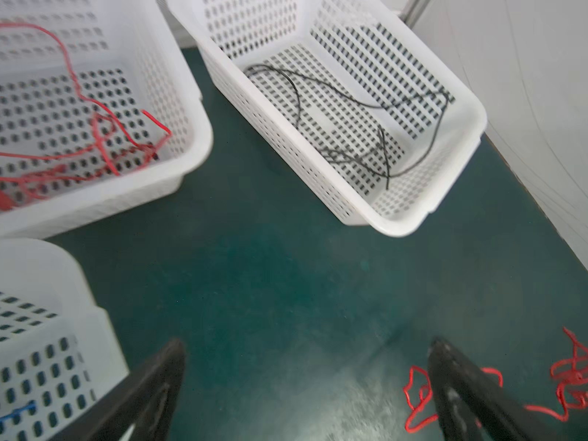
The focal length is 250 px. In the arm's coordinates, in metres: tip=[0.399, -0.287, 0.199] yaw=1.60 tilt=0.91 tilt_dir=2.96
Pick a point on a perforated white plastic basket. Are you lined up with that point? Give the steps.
Perforated white plastic basket: pixel (38, 350)
Spot straight below the gripper: (255, 338)
Offset right in the image ≈ -0.180 m
Offset up in the image ≈ -0.005 m
Image right, in the arm's axes = (cos(yaw), sin(yaw)) = (cos(1.60), sin(1.60)) = (-0.029, 1.000)
Image up, in the arm's axes = (-sin(yaw), cos(yaw)) = (-1.000, -0.029)
Move = offset right × image right + offset up × image up = -0.180 × (-0.029, 1.000) + (-0.005) × (-1.000, -0.029) = (0.010, -0.180) m
Goal = tip + move = (0.399, -0.287) + (0.010, -0.180) = (0.409, -0.467) m
Length of the move = √(0.010² + (-0.180)²) = 0.180 m
Lined up (within 0.02 m)? 0.180 ≥ 0.02, so no
